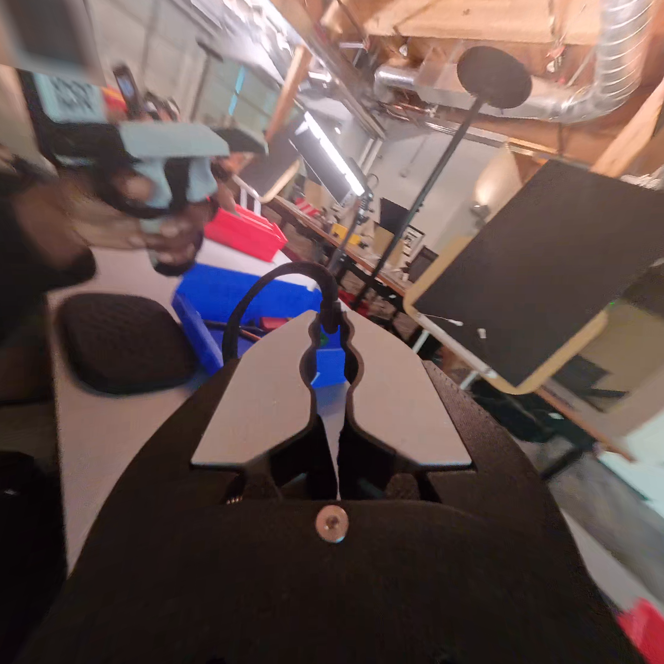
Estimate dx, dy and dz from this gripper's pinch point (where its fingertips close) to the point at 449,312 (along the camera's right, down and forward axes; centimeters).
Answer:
(27.1, -3.7, 49.8)

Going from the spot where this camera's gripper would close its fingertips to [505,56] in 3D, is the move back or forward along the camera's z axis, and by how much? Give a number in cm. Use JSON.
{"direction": "forward", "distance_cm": 114.7}

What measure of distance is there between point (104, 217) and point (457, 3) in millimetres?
4618

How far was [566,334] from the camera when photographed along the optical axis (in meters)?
0.524

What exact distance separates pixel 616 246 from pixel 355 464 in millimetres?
621

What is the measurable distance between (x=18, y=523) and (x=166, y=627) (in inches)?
11.61

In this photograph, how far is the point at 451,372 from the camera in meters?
3.529

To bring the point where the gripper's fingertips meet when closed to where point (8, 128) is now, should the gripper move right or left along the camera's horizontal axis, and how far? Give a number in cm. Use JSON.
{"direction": "left", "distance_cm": 68.2}

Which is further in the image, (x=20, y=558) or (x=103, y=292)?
(x=103, y=292)

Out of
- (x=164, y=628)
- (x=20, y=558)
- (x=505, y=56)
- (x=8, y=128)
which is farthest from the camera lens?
(x=505, y=56)

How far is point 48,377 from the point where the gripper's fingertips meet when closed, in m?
0.391

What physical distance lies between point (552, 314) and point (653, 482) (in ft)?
15.136

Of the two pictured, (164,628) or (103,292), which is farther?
(103,292)

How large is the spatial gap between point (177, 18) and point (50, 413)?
6.691m

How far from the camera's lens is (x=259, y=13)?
4599mm

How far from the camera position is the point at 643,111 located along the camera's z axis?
2013 millimetres

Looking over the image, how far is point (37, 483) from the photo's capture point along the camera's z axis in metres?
0.245

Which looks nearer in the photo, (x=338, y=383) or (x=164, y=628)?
(x=164, y=628)

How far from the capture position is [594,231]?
0.545 m

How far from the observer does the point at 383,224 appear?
7.493 feet

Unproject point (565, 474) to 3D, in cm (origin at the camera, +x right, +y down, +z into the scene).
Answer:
(229.4, 139.6, 273.2)

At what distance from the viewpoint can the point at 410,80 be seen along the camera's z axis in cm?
356.6

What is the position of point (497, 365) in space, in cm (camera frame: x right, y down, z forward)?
(33.6, 6.8, 56.7)

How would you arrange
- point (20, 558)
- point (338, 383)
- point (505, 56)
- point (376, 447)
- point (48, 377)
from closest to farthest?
point (376, 447) → point (20, 558) → point (48, 377) → point (338, 383) → point (505, 56)

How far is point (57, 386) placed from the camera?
275 millimetres

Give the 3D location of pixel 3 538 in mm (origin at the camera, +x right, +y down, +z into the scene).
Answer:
(-236, 148, 200)

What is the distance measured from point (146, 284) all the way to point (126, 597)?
0.547m
